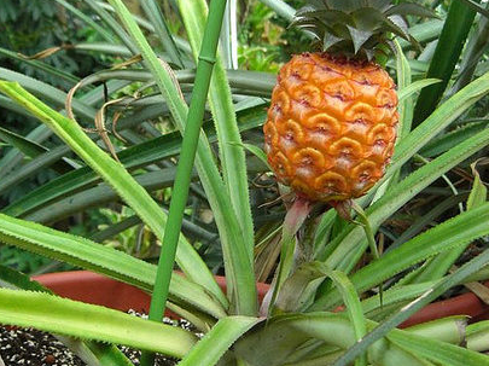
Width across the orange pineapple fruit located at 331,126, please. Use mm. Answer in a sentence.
The estimated width of the orange pineapple fruit located at 331,126 is 109 mm.
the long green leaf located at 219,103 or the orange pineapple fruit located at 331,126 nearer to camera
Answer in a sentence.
Comparing the long green leaf located at 219,103 and the orange pineapple fruit located at 331,126, the smaller distance from the camera belongs to the orange pineapple fruit.
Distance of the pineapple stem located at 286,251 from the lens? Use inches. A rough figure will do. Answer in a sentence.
From the lens, the pineapple stem located at 286,251 is about 40 in away.
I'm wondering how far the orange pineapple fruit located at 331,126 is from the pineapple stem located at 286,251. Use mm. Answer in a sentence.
The distance of the pineapple stem located at 286,251 from the orange pineapple fruit located at 331,126 is about 130 mm.
